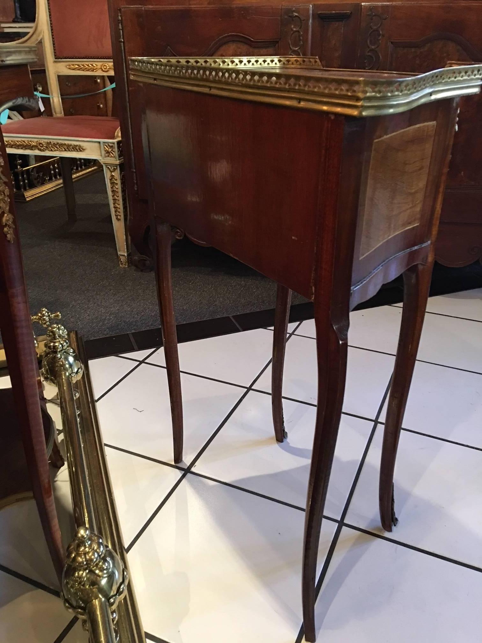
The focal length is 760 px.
The table side panel at (x=238, y=178) has a width of 13 inches.
By my estimate, the slender tapered leg at (x=402, y=381) is 48 inches from the camera.
Straight-line distance, the table side panel at (x=238, y=178) to the slender tapered leg at (x=402, y=381): 17 inches.
The longest visible dimension of the slender tapered leg at (x=402, y=381) is 16 inches.
The actual length of the burl wood inlaid panel at (x=396, y=184) is close to 7 inches.
